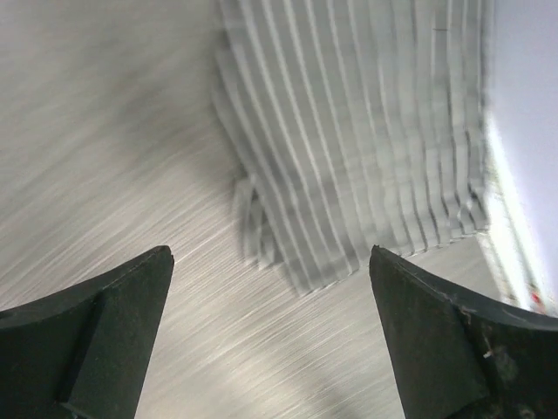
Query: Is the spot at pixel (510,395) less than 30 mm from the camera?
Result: no
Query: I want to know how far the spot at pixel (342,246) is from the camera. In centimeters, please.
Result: I'd estimate 22.1 cm.
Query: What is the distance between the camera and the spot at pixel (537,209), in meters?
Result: Roughly 0.246 m.
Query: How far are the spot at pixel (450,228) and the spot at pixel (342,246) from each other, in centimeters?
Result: It comes to 7.7 cm.
